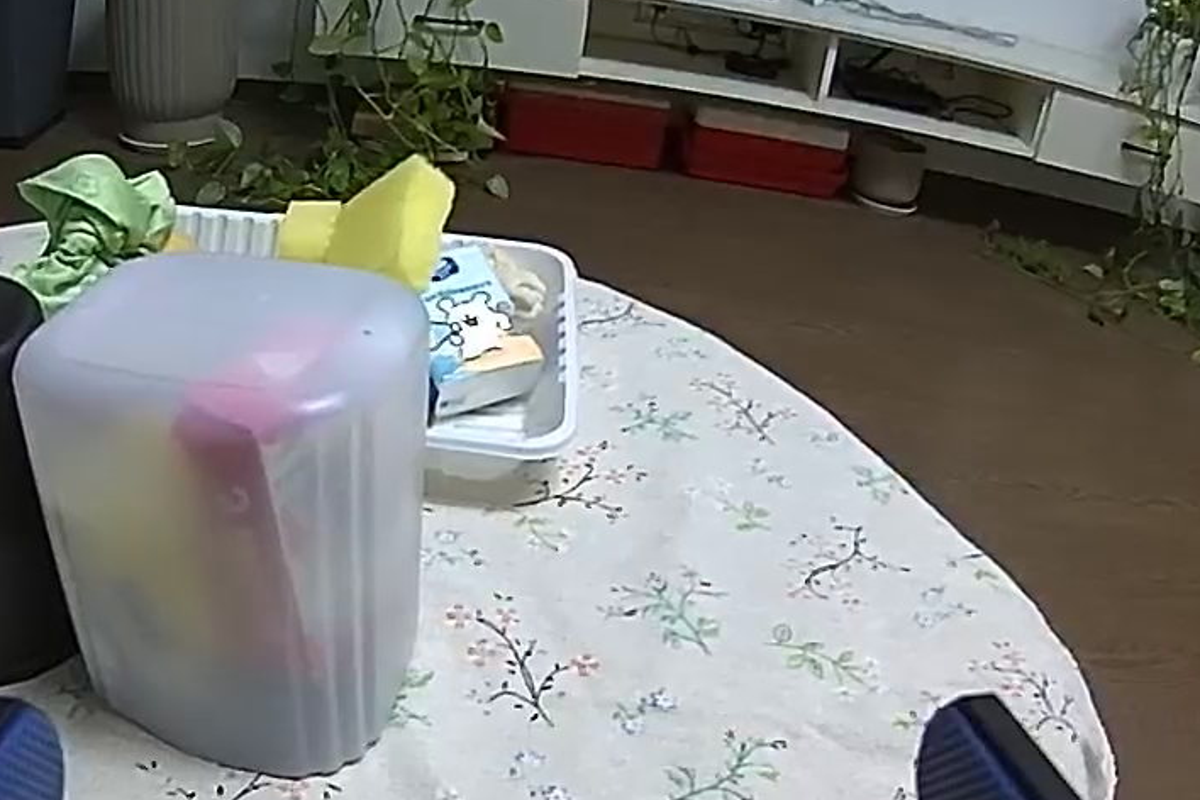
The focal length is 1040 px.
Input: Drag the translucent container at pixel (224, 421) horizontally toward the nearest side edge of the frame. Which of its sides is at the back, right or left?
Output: right
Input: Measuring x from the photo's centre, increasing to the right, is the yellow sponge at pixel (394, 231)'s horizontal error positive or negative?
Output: negative
